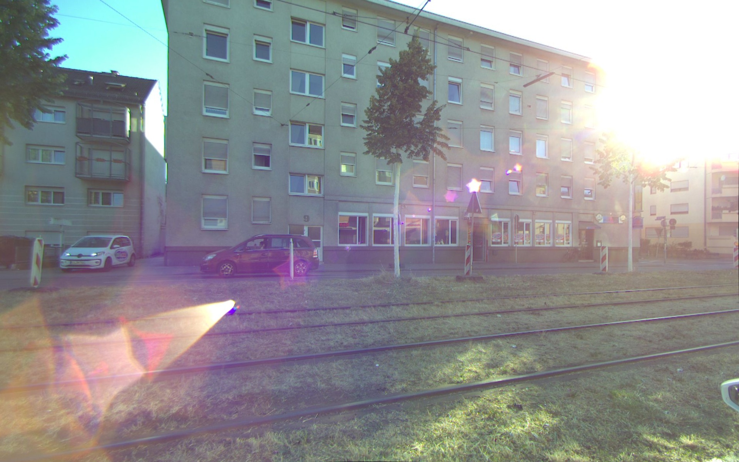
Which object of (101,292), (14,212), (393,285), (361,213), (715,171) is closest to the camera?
(101,292)

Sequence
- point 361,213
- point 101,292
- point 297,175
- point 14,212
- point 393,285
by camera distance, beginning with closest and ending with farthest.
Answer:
point 101,292 < point 393,285 < point 361,213 < point 297,175 < point 14,212

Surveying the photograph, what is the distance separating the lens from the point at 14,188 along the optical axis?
89.7 feet

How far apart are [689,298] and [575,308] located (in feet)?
12.6

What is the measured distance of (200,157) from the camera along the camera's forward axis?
61.2ft

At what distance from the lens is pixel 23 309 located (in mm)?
6603

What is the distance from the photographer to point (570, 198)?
28.9 metres

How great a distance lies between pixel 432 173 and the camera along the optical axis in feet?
77.4

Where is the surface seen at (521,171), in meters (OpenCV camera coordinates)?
(10.61, -4.26, 26.91)

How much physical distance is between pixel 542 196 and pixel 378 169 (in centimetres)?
1237

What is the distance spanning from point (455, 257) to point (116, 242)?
18.5 m

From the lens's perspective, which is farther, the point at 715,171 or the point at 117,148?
the point at 715,171

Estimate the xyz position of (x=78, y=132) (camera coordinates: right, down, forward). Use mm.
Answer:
(-21573, -7126, 27802)

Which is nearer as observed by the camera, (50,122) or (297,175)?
(297,175)

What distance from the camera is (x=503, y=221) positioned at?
3210 centimetres

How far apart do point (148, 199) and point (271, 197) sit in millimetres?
18950

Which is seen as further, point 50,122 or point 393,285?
point 50,122

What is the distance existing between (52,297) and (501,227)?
80.3 feet

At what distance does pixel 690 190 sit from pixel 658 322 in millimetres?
52775

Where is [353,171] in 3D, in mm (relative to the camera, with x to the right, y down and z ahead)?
(-1106, -3427, 21847)

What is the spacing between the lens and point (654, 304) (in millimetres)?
8551

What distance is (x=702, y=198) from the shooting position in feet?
148

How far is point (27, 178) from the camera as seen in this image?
90.6 ft
